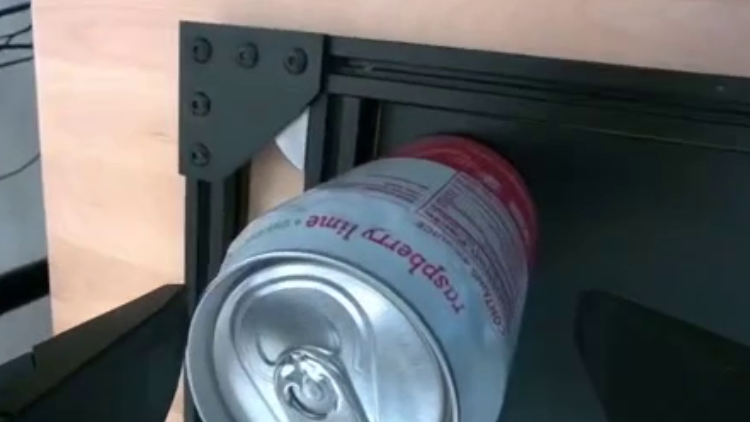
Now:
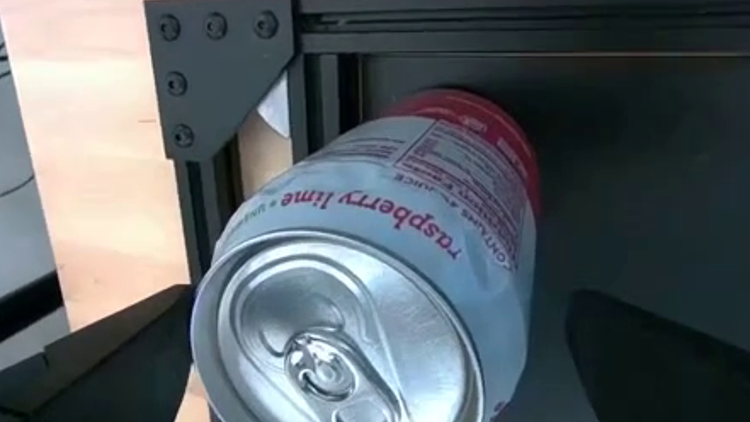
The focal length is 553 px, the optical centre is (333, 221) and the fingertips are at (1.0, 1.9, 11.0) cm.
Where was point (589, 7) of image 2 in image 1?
[604, 88]
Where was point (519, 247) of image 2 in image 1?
[513, 310]
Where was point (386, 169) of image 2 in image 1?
[409, 213]
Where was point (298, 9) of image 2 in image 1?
[328, 50]
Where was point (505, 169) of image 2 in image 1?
[513, 233]
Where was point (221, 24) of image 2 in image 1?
[253, 54]
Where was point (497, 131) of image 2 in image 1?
[509, 193]
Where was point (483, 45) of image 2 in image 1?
[503, 109]
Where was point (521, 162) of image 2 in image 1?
[526, 226]
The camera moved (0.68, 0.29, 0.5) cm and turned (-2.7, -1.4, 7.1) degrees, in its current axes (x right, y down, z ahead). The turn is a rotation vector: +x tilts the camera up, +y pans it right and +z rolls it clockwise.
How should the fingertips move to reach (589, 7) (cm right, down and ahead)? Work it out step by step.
In image 1: (604, 88)
Lens distortion: small
Corrected for the turn = (604, 88) rotated by (2.7, 1.4, -7.1) degrees = (604, 24)
Disparity in y = 24 − 7 = 17 px
Pixels from centre = 24 − 221 = -197 px
Depth = (focal length × move down − pixels from centre × move ahead) ÷ disparity = (553 × 0.29 − (-197) × 0.5) ÷ 17 = (160.37 − (-98.5)) ÷ 17 = 258.87 ÷ 17 = 15.2 cm
Right of the camera = (x − centre x) × depth ÷ focal length = (589 − 333) × 15.2 ÷ 553 = 7.0 cm
Down from the camera = (y − centre y) × depth ÷ focal length = (7 − 221) × 15.2 ÷ 553 = -5.9 cm
Offset = (right, down, depth) − fingertips = (7.0, -5.9, 15.2) − (1.0, 1.9, 11.0) = (6.0, -7.8, 4.2) cm
Between the fingers? no
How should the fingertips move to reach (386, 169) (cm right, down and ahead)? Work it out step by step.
In image 1: (409, 213)
Lens distortion: small
Corrected for the turn = (409, 213) rotated by (2.7, 1.4, -7.1) degrees = (420, 177)
Disparity in x = 420 − 386 = 34 px
Pixels from centre = 420 − 333 = 87 px
Depth = (focal length × move right − pixels from centre × move ahead) ÷ disparity = (553 × 0.68 − 87 × 0.5) ÷ 34 = (376.04 − 43.5) ÷ 34 = 332.54 ÷ 34 = 9.8 cm
Right of the camera = (x − centre x) × depth ÷ focal length = (386 − 333) × 9.8 ÷ 553 = 0.9 cm
Down from the camera = (y − centre y) × depth ÷ focal length = (169 − 221) × 9.8 ÷ 553 = -0.9 cm
Offset = (right, down, depth) − fingertips = (0.9, -0.9, 9.8) − (1.0, 1.9, 11.0) = (-0.1, -2.8, -1.2) cm
Between the fingers? no
